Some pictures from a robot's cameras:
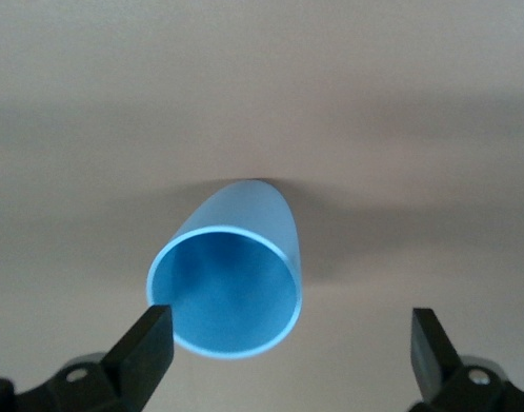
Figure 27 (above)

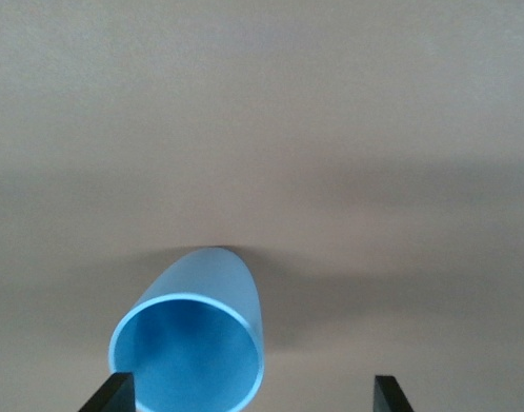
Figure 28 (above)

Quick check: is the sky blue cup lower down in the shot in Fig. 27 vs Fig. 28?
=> no
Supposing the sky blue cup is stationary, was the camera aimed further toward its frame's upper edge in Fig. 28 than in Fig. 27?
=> yes
